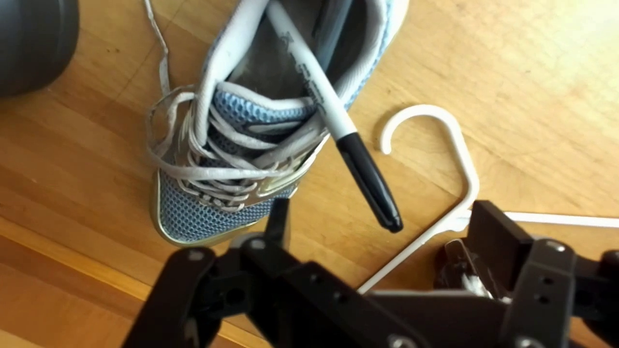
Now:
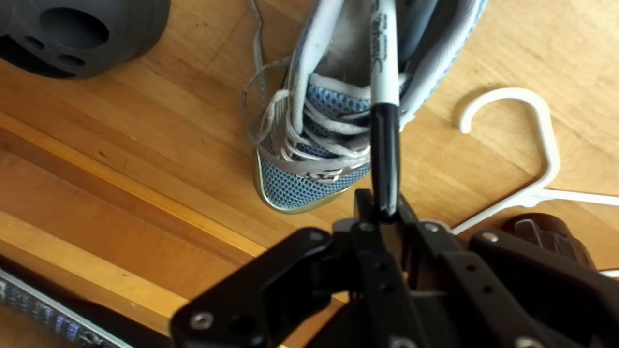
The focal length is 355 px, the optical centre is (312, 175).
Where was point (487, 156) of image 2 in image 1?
[411, 178]
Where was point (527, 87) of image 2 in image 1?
[437, 104]
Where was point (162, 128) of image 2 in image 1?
[69, 167]
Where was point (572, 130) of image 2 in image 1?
[484, 147]
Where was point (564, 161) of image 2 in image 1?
[482, 179]
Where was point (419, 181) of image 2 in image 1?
[349, 211]
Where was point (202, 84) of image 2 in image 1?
[114, 114]
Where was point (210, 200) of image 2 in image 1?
[125, 251]
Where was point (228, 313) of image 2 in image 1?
on the gripper
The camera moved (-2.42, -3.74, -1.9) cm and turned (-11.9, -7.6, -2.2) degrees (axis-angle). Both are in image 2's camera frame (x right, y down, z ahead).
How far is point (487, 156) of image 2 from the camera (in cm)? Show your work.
Same point in image 1: (411, 178)
Lens distortion: small
Without the rotation = (411, 178) rotated by (11.9, 7.6, 2.2) degrees = (468, 107)
Parallax in y = 107 - 156 = -49 px
Pixels from centre = 107 - 175 = -68 px
Depth = (focal length * move down - pixels from centre * move ahead) / parallax = (355 * (-3.74) - (-68) * (-1.9)) / (-49) = (-1327.7 - 129.2) / (-49) = -1456.9 / (-49) = 29.7 cm
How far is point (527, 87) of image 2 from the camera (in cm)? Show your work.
Same point in image 1: (437, 104)
Lens distortion: small
Without the rotation = (437, 104) rotated by (11.9, 7.6, 2.2) degrees = (508, 22)
Parallax in y = 22 - 87 = -65 px
Pixels from centre = 22 - 175 = -153 px
Depth = (focal length * move down - pixels from centre * move ahead) / parallax = (355 * (-3.74) - (-153) * (-1.9)) / (-65) = (-1327.7 - 290.7) / (-65) = -1618.4 / (-65) = 24.9 cm
